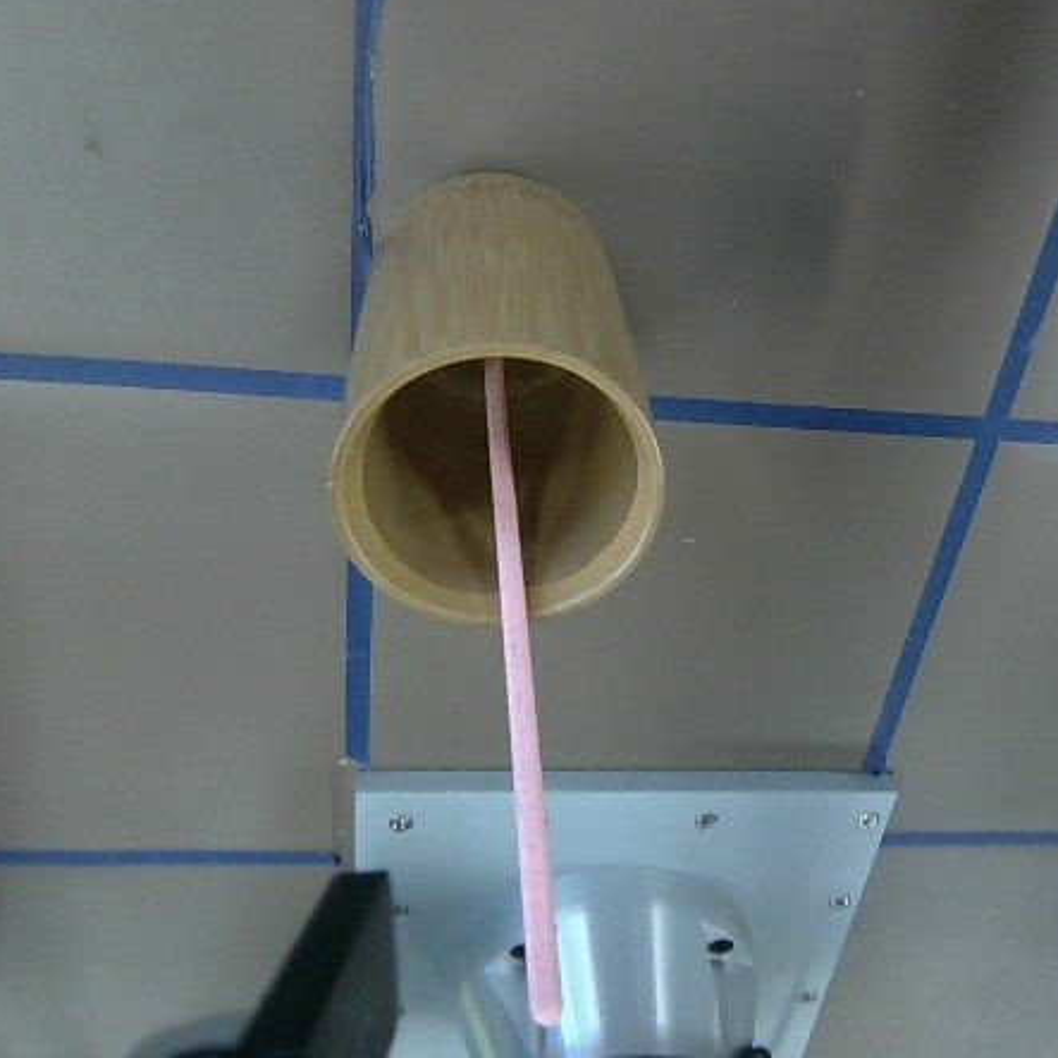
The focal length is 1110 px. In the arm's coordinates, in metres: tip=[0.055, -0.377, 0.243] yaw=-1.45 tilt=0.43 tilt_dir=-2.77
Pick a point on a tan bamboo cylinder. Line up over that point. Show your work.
Tan bamboo cylinder: at (490, 263)
Where the gripper would land: (627, 458)
Gap right in the picture: about -0.030 m
Gap up in the picture: about 0.038 m
Picture right, in the arm's axes = (cos(yaw), sin(yaw)) = (cos(-1.45), sin(-1.45)) = (0.121, -0.993)
Picture up, in the arm's axes = (-sin(yaw), cos(yaw)) = (0.993, 0.121)
Move = gap right * picture right + gap up * picture up = -0.030 * (0.121, -0.993) + 0.038 * (0.993, 0.121) = (0.034, 0.034) m
New position = tip + move = (0.055, -0.377) + (0.034, 0.034) = (0.089, -0.343) m
Distance to move = sqrt(0.034^2 + 0.034^2) = 0.048 m
Lined up to begin with (within 0.02 m)? 0.048 >= 0.02, so no
